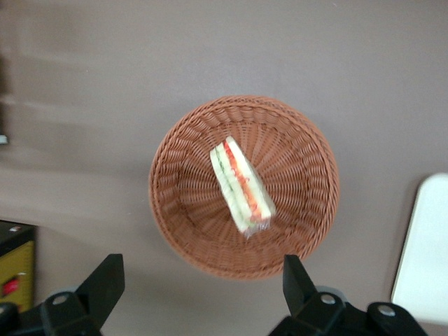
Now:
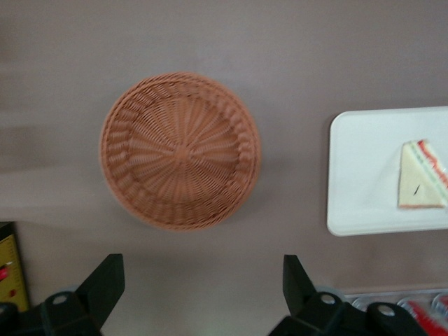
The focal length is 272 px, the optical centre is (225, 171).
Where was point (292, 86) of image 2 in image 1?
[382, 133]
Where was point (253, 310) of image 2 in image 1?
out of view
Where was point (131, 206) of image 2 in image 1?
[173, 238]
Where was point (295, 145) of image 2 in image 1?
[372, 201]
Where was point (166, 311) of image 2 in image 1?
out of view
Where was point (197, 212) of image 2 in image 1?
[245, 258]
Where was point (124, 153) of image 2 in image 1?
[176, 175]
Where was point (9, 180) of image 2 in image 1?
[42, 180]
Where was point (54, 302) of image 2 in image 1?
on the gripper
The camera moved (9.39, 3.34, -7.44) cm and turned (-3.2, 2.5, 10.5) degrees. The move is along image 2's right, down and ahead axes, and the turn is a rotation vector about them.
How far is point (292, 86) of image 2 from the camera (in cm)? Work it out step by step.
Same point in image 1: (382, 133)
Lens distortion: small
Without the rotation = (382, 133) rotated by (3.2, -2.5, -10.5) degrees = (358, 92)
Disparity in x = 358 - 292 = 66 px
Pixels from centre = 358 - 225 = 133 px
Depth = (focal length * move right - pixels from centre * move ahead) / disparity = (272 * 9.39 - 133 * (-7.44)) / 66 = (2554.08 - (-989.52)) / 66 = 3543.6 / 66 = 53.7 cm
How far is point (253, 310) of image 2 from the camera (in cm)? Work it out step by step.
Same point in image 1: out of view, so can't triangulate
Depth ≈ 64.0 cm
